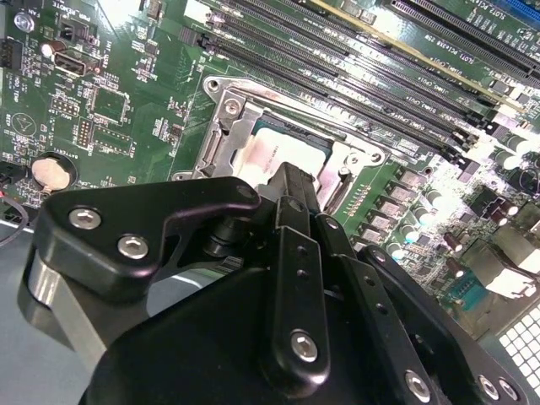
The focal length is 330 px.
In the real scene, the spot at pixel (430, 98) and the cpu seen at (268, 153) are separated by 8.7 cm, point to point.
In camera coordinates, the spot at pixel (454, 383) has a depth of 8.2 cm.
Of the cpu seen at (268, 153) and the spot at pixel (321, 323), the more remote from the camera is the cpu seen at (268, 153).
